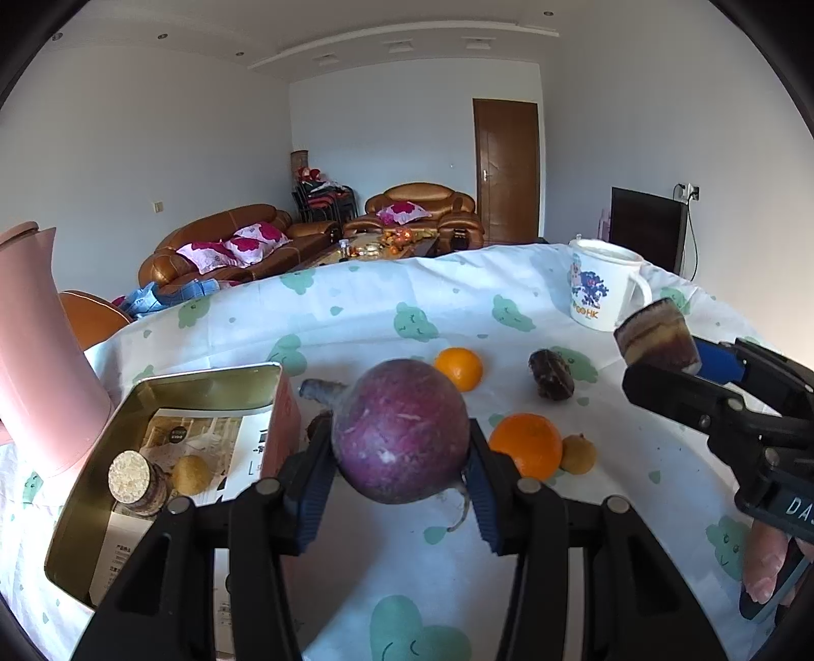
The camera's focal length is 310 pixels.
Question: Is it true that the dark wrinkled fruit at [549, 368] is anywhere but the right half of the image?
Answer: no

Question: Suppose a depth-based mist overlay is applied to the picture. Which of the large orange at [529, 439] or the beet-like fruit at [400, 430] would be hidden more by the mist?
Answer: the large orange

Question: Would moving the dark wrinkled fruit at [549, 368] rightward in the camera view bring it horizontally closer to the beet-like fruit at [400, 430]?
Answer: no

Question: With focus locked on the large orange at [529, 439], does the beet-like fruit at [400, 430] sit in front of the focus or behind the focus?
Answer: in front of the focus

